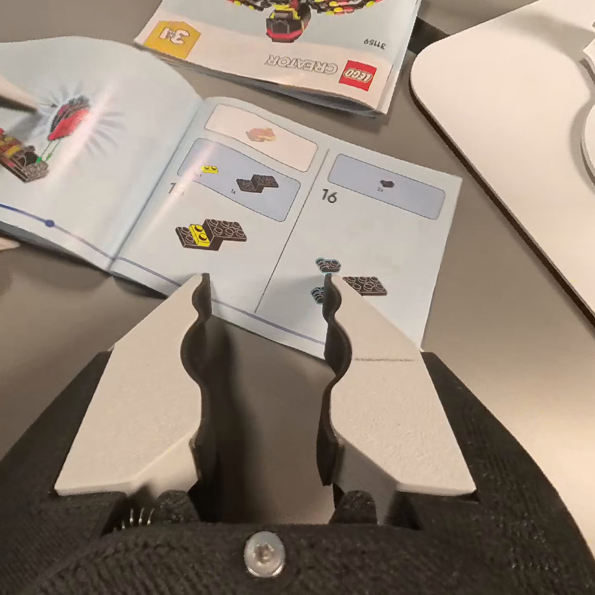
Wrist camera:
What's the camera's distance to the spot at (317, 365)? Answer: 14.6 centimeters
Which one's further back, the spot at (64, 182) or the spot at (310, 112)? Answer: the spot at (310, 112)
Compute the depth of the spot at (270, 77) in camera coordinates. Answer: 18.5 centimeters
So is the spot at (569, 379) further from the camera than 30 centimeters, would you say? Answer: nope
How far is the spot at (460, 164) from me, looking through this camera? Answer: 18.4 centimeters
